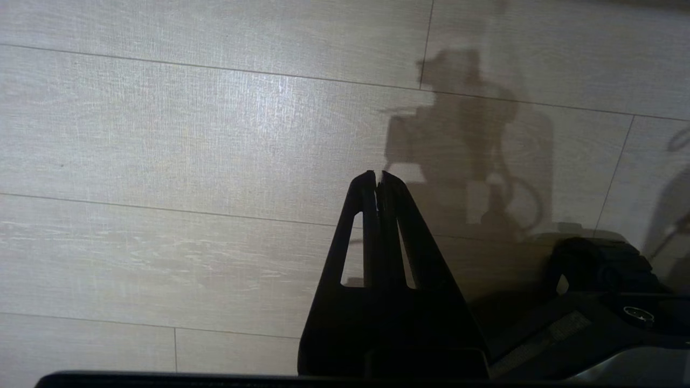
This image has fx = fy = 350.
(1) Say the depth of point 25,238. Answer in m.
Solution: 0.506
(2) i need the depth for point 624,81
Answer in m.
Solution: 0.444
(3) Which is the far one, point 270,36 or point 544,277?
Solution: point 544,277
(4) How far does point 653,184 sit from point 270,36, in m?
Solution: 0.553
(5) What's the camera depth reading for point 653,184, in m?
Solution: 0.483
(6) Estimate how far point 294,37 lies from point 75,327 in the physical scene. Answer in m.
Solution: 0.559
